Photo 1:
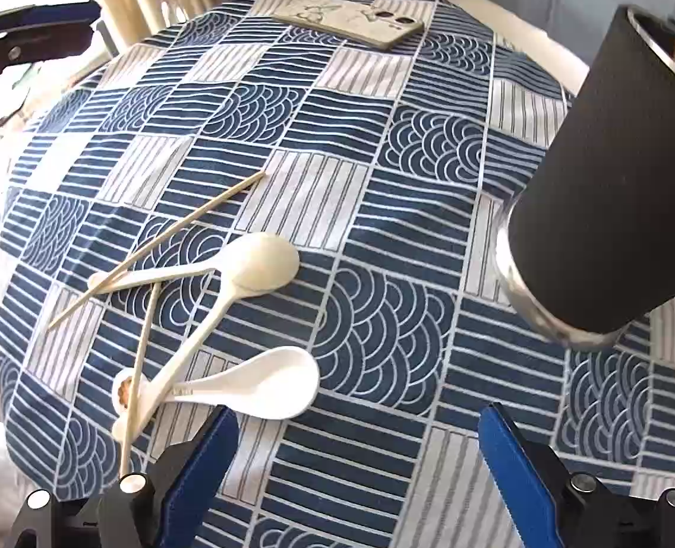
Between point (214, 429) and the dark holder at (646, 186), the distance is 16.2 cm.
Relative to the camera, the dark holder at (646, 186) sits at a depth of 8.9 cm.
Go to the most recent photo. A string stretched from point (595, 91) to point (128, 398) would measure 27.2 cm.
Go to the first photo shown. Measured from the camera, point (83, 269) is 22.9 cm away.
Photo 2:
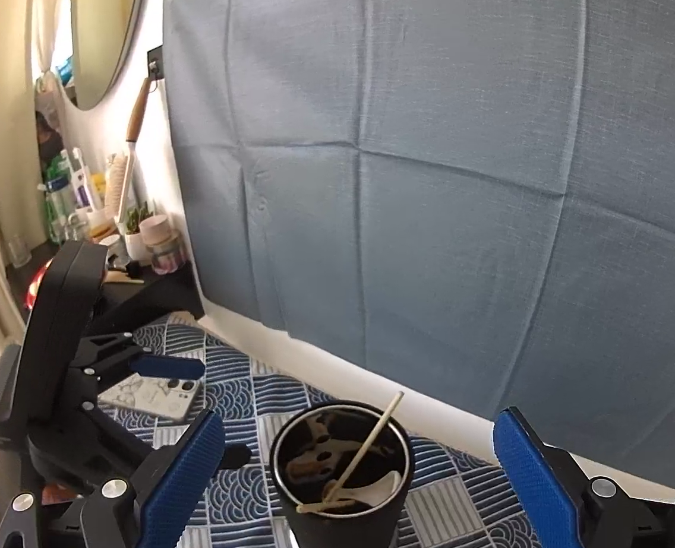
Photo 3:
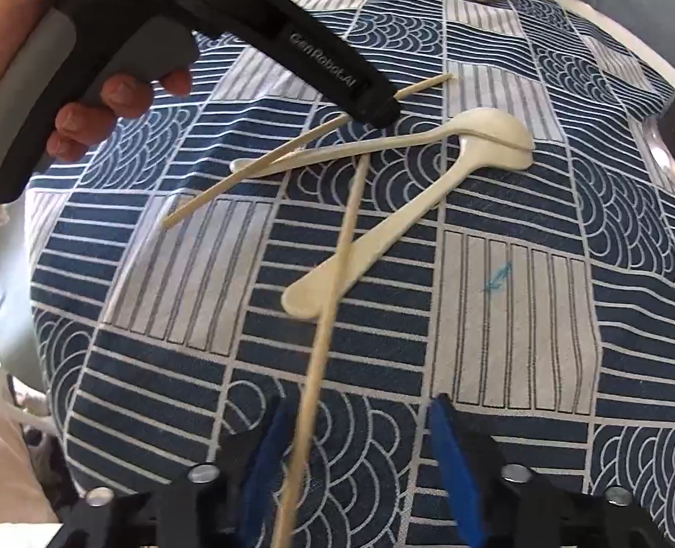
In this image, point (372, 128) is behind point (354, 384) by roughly 5.7 cm.
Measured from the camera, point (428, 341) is 13.1 cm away.
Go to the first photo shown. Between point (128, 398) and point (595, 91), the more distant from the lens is point (128, 398).
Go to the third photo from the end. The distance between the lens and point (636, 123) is 8.2 cm.
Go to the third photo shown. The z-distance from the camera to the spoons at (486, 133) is 15.5 cm.
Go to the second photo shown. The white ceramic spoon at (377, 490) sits 25.0 cm from the camera.
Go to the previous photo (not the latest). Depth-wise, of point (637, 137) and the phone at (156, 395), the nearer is point (637, 137).
